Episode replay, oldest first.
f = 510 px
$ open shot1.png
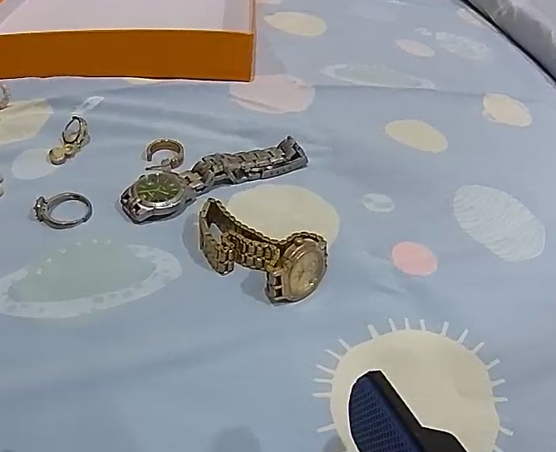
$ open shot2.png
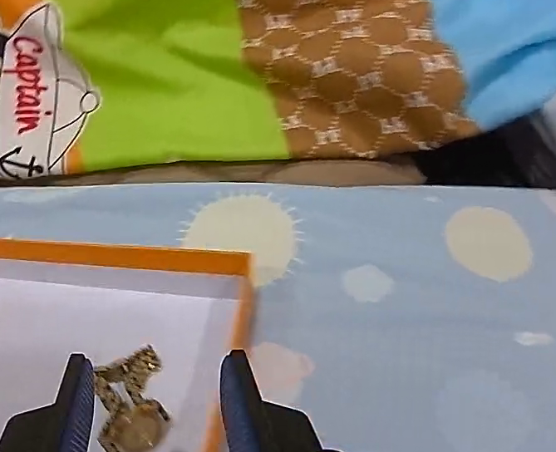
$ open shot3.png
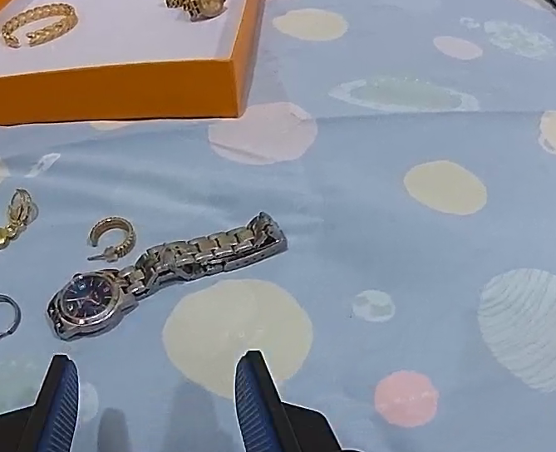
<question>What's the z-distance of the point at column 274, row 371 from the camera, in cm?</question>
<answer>15.3</answer>
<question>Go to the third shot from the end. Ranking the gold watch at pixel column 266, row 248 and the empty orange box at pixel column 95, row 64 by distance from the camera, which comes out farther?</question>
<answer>empty orange box</answer>
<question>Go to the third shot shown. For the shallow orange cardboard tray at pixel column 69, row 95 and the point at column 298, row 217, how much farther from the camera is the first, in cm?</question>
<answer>3.7</answer>
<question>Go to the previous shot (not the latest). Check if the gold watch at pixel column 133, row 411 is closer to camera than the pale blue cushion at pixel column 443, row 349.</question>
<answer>yes</answer>
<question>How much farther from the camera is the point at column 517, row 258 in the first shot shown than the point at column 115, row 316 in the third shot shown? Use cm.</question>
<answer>4.8</answer>
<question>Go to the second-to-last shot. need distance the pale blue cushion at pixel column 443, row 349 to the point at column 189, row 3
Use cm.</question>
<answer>29.2</answer>
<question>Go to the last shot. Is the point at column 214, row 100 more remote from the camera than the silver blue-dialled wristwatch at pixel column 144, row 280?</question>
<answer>yes</answer>
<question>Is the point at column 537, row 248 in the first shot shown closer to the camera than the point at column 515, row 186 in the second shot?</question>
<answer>yes</answer>
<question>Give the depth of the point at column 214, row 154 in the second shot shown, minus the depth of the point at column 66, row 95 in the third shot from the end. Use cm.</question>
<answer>9.7</answer>
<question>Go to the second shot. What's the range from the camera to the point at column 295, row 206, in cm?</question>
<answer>29.0</answer>
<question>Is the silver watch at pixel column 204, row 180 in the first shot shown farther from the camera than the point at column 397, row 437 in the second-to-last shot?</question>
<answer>yes</answer>
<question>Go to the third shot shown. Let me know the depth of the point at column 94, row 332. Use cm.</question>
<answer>16.4</answer>
